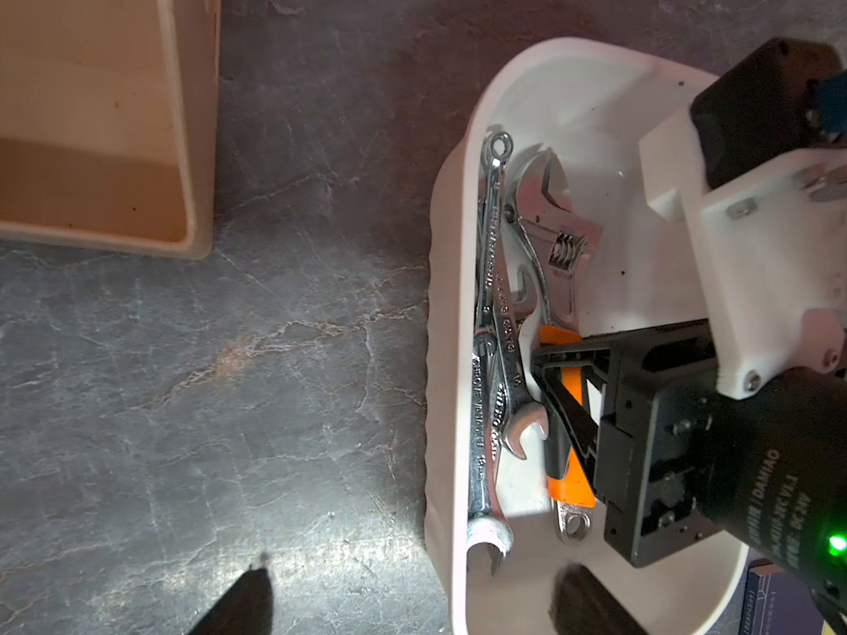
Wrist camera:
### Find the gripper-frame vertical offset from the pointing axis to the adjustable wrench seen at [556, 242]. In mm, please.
36 millimetres up.

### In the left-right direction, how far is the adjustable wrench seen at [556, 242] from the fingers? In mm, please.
78 millimetres to the right.

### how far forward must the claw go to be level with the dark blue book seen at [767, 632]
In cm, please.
13 centimetres.

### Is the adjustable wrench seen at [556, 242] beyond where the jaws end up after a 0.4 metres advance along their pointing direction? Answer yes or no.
No.

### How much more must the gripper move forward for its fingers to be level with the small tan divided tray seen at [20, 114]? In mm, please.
103 millimetres.

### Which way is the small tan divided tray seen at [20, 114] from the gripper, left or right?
Left.

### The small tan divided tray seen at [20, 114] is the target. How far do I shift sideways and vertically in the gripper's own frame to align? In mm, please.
139 millimetres to the left and 93 millimetres up.

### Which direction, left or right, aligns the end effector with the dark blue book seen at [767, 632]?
Right.

